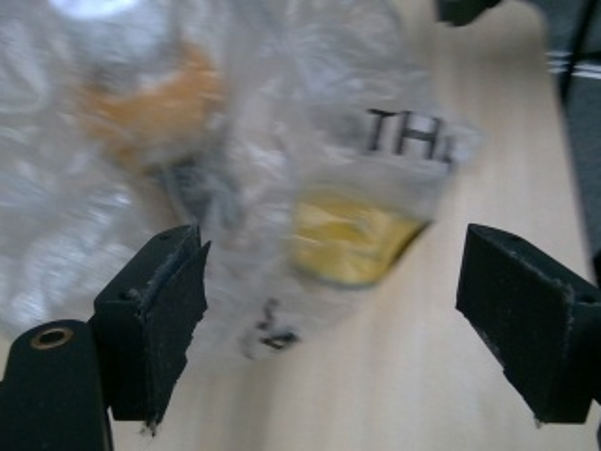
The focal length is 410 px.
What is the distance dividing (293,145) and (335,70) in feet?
0.188

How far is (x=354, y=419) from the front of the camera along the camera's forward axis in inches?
8.58

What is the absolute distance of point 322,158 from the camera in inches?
11.31

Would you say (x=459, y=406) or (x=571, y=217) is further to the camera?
(x=571, y=217)

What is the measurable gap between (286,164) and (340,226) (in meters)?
0.061

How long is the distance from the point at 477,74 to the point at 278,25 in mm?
170

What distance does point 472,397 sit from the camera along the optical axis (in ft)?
0.733

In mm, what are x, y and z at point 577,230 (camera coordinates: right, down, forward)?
(183, 3, 270)

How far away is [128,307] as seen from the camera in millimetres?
67

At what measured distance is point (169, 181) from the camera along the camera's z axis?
6.63 inches

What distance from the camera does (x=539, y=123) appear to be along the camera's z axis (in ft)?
1.016

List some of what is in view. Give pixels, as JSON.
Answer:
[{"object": "bag", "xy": [40, 188]}]

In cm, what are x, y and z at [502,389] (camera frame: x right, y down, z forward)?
(11.2, 9.1, 22.5)

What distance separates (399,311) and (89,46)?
0.203 m

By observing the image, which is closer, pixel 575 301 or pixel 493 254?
pixel 575 301

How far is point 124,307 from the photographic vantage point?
0.067 meters

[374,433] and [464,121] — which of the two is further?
[464,121]

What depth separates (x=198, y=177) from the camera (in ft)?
0.575
